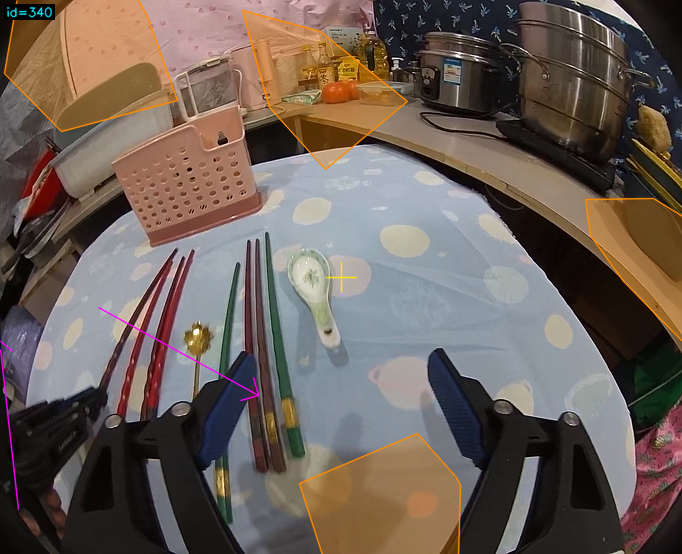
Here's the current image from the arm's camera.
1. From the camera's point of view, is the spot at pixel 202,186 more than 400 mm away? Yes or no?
no
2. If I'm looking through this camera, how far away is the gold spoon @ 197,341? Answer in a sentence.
The depth is 195 mm.
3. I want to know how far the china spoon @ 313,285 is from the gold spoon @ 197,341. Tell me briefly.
approx 113 mm
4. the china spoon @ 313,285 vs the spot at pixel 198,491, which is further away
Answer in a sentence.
The china spoon @ 313,285 is more distant.
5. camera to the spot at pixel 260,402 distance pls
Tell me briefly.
About 166 mm from the camera.
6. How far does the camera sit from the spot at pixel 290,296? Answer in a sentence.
I'd say 230 mm.
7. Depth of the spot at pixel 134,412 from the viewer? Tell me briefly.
155 mm or so.
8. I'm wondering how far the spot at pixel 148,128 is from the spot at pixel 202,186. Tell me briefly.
About 478 mm.
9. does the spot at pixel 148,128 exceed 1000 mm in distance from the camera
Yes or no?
no
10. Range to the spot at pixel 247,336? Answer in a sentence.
I'd say 200 mm.
